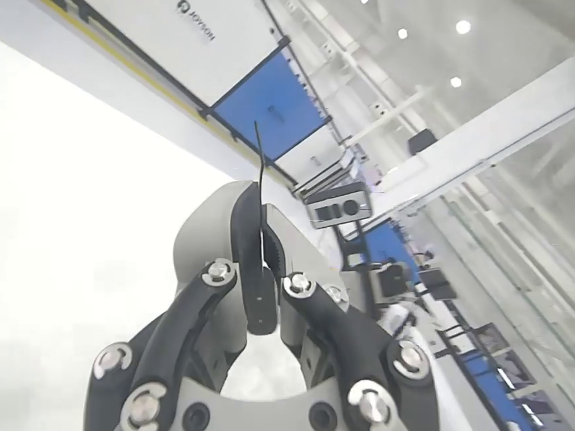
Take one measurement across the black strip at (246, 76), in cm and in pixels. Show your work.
True span ~ 96.5 cm
Endpoints: (206, 115), (288, 37)
Span in pixels = sqrt((288 - 206)**2 + (115 - 37)**2) = 113 px
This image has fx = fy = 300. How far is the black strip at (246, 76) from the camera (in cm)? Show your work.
Depth = focal length * true span / span in pixels = 300 * 96.5 / 113 = 256.2 cm
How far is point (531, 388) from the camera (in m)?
3.83
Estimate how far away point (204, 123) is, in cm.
287.0
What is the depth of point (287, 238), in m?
0.11
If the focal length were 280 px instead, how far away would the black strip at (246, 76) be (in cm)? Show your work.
Depth = focal length * true span / span in pixels = 280 * 96.5 / 113 = 239.1 cm
